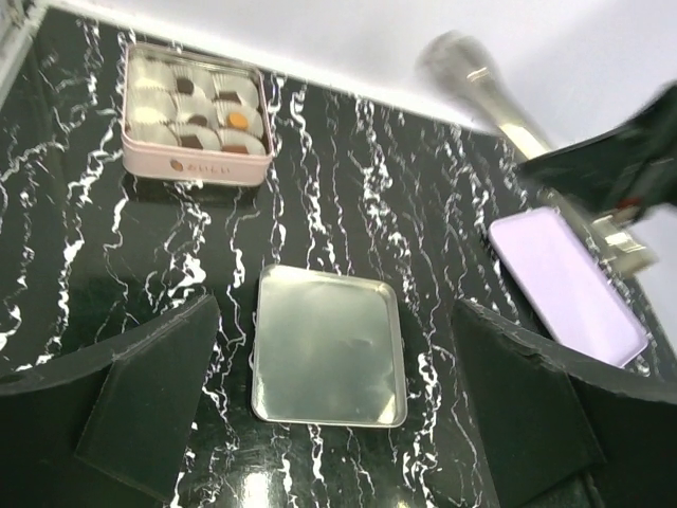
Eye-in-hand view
- closest to cam between the point at <297, 418> and the point at <508, 347>? Tell me briefly.
- The point at <508, 347> is closest.
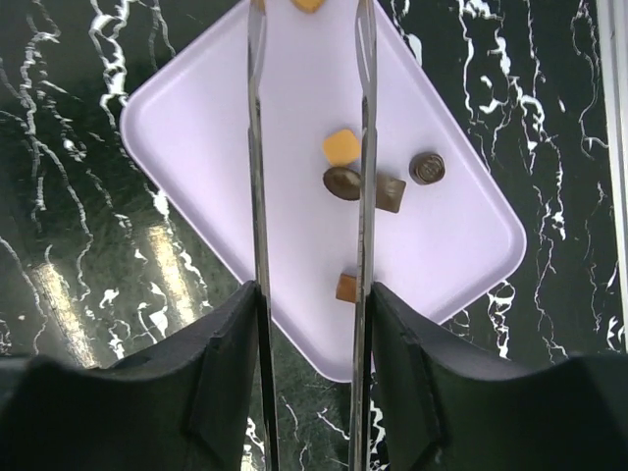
- closest to cam between the point at <570, 128> and the point at <332, 450>? Tell me briefly.
- The point at <570, 128> is closest.
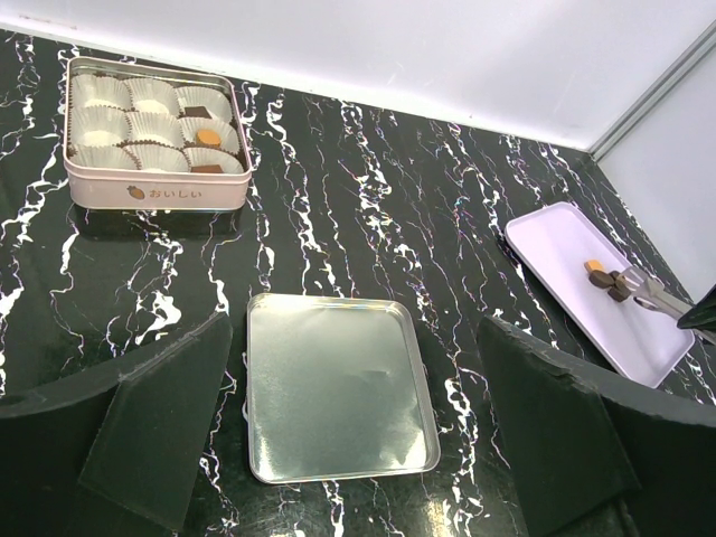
- closest to cam between the point at <128, 91> and the point at <21, 383>? Tell me briefly.
- The point at <21, 383> is closest.
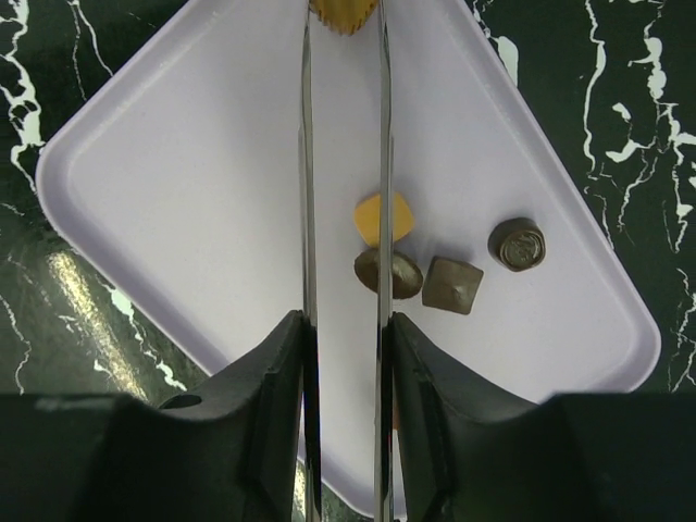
- closest to cam between the point at <39, 168> and the point at <86, 288>? Tell me briefly.
- The point at <39, 168> is closest.
